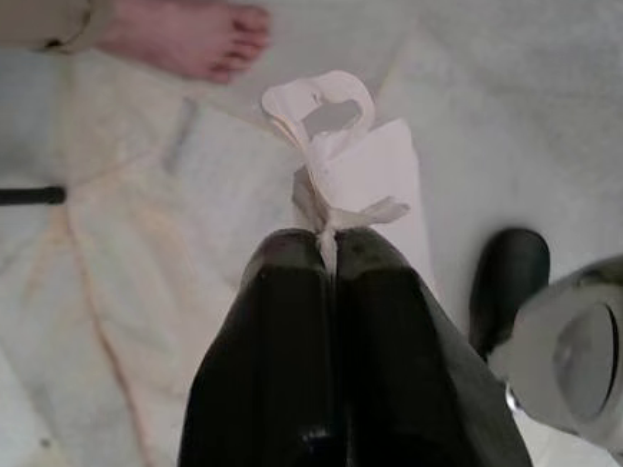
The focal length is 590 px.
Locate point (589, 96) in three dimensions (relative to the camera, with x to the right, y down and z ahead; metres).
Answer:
(0.292, -0.145, 0.624)

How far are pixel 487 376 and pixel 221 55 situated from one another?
0.645 m

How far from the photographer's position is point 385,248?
8.4cm

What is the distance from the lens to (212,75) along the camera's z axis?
0.673 meters

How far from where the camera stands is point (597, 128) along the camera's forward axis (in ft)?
2.050

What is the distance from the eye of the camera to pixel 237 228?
69.5 cm

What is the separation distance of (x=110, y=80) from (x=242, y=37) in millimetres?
185

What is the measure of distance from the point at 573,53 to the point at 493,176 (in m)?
0.153

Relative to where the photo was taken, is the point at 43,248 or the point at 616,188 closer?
the point at 616,188

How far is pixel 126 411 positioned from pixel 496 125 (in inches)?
22.11

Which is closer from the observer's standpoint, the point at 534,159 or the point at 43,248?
the point at 534,159

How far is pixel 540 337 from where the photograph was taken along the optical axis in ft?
1.147

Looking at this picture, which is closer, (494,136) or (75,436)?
(494,136)

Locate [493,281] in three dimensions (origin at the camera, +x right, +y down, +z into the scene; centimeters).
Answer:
(18.6, 4.8, 61.6)

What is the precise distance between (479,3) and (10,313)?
0.698 m

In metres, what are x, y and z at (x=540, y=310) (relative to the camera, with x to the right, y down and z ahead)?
(0.136, 0.045, 0.359)

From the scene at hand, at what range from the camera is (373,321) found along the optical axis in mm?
69

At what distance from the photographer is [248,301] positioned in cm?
7.1

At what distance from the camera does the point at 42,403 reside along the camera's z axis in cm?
76.2

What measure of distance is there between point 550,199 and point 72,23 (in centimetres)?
52.8

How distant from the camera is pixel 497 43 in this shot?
0.635 m
